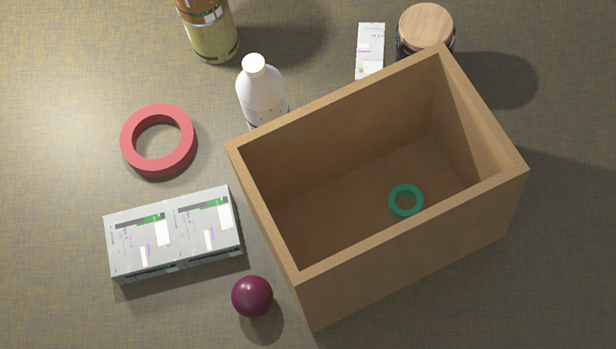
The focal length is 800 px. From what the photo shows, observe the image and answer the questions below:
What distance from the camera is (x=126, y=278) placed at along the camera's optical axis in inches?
44.12

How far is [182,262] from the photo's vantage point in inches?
43.89

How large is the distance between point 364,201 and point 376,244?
10.27 inches

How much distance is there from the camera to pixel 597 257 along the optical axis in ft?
3.582

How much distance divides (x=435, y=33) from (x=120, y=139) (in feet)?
1.607

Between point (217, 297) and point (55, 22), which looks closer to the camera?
point (217, 297)

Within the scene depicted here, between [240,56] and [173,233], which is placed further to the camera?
[240,56]

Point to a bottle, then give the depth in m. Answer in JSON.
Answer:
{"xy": [261, 91], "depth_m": 1.085}

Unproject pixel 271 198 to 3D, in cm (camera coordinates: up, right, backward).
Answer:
(-3.3, -5.1, -112.7)

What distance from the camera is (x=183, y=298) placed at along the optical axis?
1122 mm

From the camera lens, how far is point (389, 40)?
1.267 m

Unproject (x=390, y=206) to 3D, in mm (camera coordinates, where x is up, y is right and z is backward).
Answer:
(-45, 115, -1127)

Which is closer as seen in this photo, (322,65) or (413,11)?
(413,11)

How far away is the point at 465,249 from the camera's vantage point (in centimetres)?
108.2

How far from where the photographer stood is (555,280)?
1.084 metres

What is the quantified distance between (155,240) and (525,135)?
0.554 meters

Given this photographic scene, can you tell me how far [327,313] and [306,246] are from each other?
0.130m

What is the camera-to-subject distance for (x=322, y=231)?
1.141 metres

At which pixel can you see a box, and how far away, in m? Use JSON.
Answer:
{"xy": [172, 235], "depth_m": 1.122}
